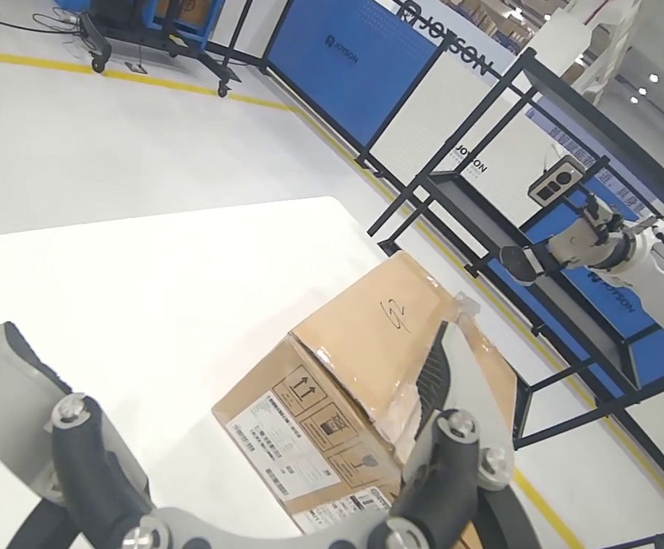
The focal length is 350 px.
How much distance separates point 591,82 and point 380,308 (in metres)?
5.151

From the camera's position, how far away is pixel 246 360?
42.8 cm

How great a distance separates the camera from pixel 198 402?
13.76 inches

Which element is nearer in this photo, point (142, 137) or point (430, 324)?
point (430, 324)

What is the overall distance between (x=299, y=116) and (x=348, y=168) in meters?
0.737

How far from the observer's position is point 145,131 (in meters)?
1.775

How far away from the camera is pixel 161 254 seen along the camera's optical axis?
0.454 metres

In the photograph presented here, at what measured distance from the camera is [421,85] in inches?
119.95

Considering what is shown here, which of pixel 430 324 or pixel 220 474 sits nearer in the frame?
pixel 220 474

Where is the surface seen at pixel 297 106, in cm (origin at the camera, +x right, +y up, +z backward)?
(-33.6, 162.3, -348.8)

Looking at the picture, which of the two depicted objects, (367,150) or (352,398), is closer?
(352,398)

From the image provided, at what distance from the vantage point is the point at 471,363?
110mm

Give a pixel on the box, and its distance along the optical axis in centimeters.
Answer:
[350,394], 26.5 centimeters

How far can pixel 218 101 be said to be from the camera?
2556mm

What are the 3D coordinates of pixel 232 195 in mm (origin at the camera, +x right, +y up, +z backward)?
(-533, 425, -1855)

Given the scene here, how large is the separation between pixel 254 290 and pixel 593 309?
1.127 m

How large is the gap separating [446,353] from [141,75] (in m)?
2.745

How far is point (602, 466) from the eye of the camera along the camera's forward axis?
7.535 ft
